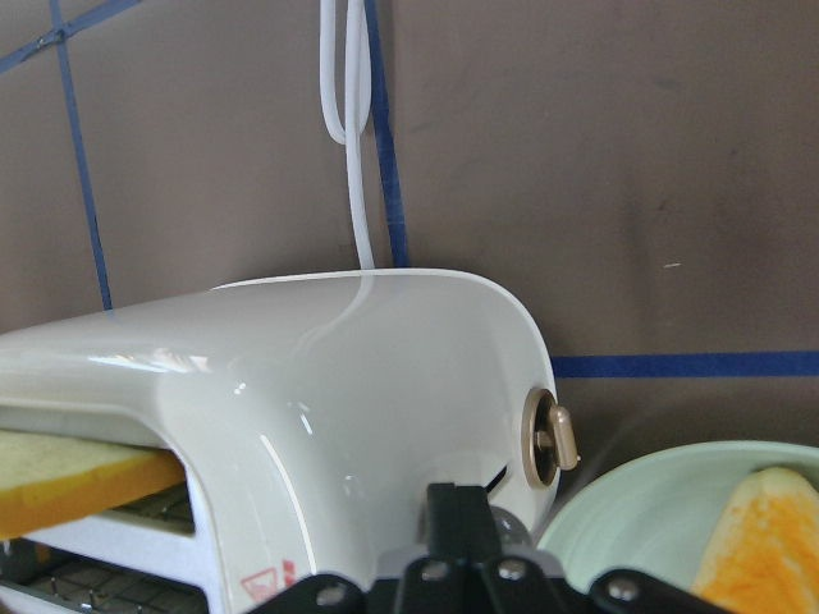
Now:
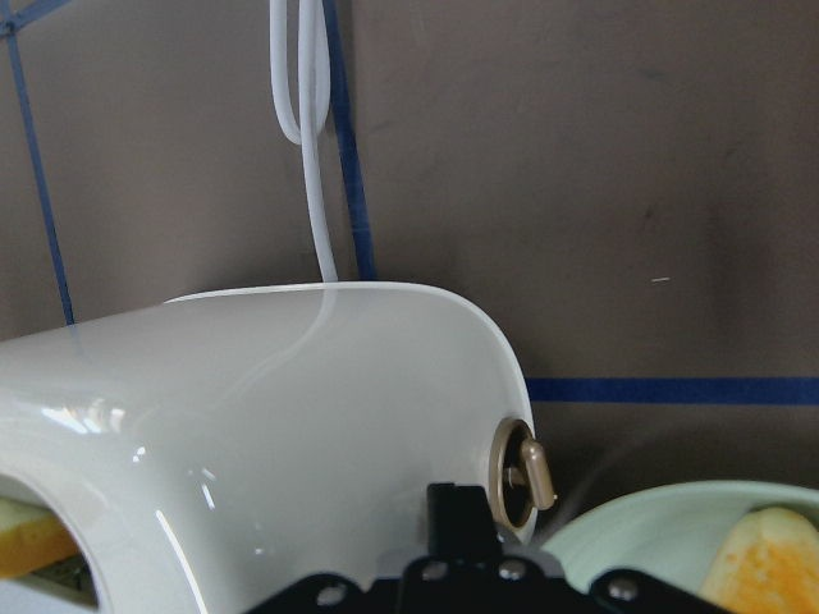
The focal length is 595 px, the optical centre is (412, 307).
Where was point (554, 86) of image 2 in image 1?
[578, 93]
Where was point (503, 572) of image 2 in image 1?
on the gripper
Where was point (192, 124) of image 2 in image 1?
[237, 126]
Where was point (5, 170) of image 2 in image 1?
[49, 168]
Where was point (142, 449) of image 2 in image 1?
[243, 384]
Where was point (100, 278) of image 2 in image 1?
[140, 269]
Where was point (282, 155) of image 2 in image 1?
[323, 155]
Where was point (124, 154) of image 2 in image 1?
[169, 153]
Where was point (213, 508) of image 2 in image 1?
[311, 434]
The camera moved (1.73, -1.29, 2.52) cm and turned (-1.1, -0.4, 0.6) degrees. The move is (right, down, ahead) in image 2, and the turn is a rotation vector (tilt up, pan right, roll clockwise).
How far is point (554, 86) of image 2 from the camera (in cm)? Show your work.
Match in image 1: (578, 93)
Lens distortion: small
With the camera's turn undone = (578, 93) rotated by (1.1, 0.4, -0.6) degrees = (581, 78)
Shift in x = 581 - 554 = 27 px
Pixels from centre = 581 - 412 = 169 px
Depth = (focal length * move right - pixels from centre * move ahead) / shift = (595 * 1.73 - 169 * 2.52) / 27 = (1029.35 - 425.88) / 27 = 603.47 / 27 = 22.4 cm
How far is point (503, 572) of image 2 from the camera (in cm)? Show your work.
Match in image 1: it moves with the camera, so can't triangulate
Depth by eye: about 11.3 cm
